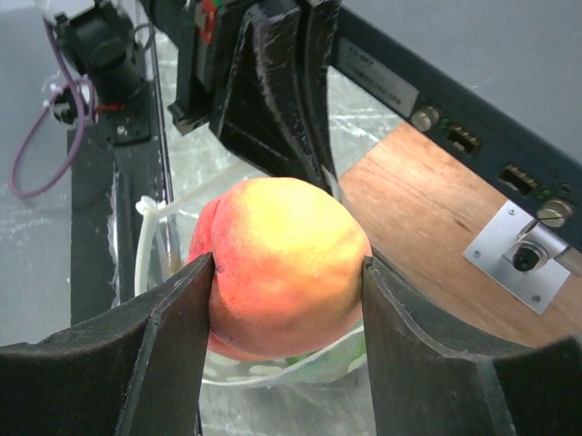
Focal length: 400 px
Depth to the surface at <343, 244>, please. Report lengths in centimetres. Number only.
13.6
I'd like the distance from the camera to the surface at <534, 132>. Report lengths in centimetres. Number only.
14.6
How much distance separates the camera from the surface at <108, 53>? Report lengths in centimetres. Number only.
48.8
